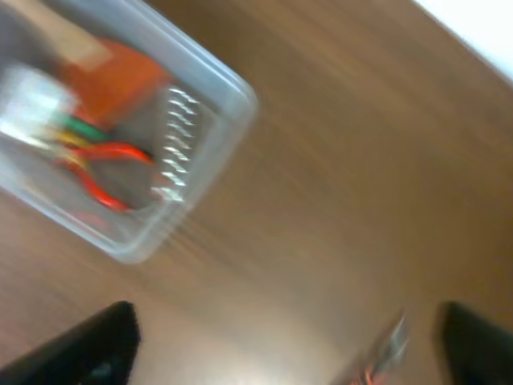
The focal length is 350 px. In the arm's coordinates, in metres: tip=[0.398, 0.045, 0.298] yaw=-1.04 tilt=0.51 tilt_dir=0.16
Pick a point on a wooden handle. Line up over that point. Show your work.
Wooden handle: pixel (75, 44)
Going straight down, the gripper lands at: (231, 232)
Gap right in the image ~ -0.166 m
Gap up in the image ~ 0.196 m
Image right, in the arm's axes = (cos(yaw), sin(yaw)) = (cos(-1.04), sin(-1.04)) = (0.506, -0.862)
Image up, in the arm's axes = (-sin(yaw), cos(yaw)) = (0.862, 0.506)
Move = gap right * image right + gap up * image up = -0.166 * (0.506, -0.862) + 0.196 * (0.862, 0.506) = (0.085, 0.242) m
Target = tip + move = (0.398, 0.045) + (0.085, 0.242) = (0.483, 0.287) m
Length of the move = sqrt(0.085**2 + 0.242**2) = 0.256 m
Already lined up (within 0.02 m)? 0.256 >= 0.02, so no
